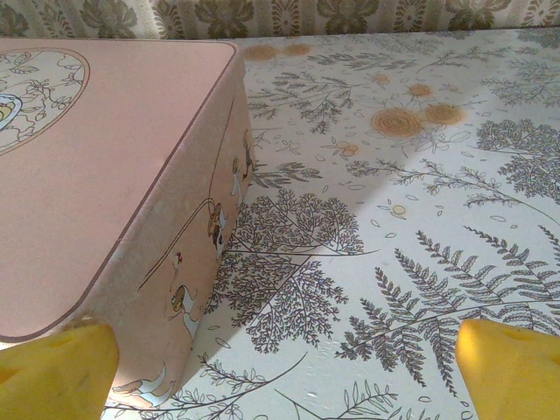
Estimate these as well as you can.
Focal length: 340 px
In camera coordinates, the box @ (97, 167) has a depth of 130 millimeters.
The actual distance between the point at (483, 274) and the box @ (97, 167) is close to 196 millimeters.
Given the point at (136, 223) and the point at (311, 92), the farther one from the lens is the point at (311, 92).
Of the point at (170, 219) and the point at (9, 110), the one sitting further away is the point at (9, 110).
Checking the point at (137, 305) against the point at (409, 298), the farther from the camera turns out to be the point at (409, 298).
